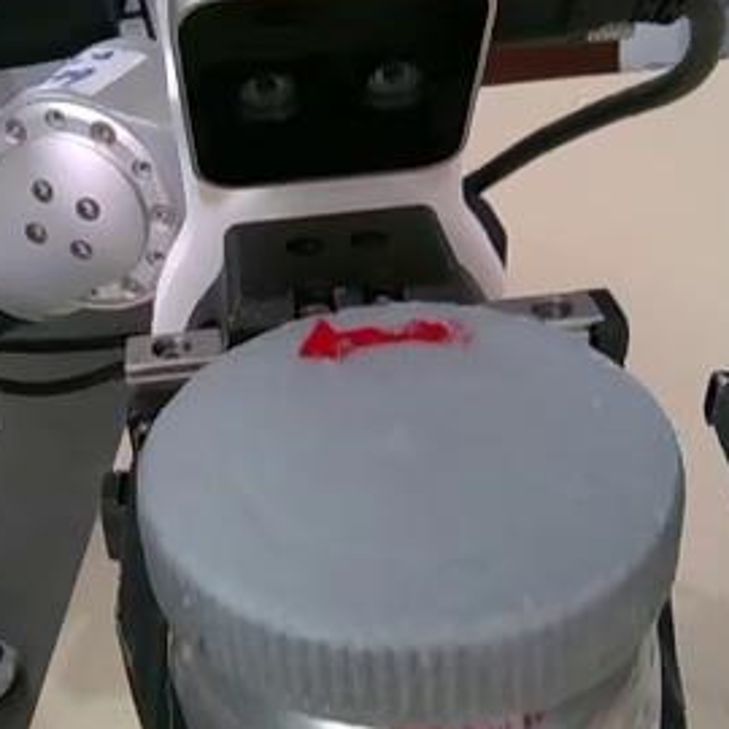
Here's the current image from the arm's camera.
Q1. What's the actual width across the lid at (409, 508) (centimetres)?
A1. ~4.5cm

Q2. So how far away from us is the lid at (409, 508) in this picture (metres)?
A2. ~0.087m

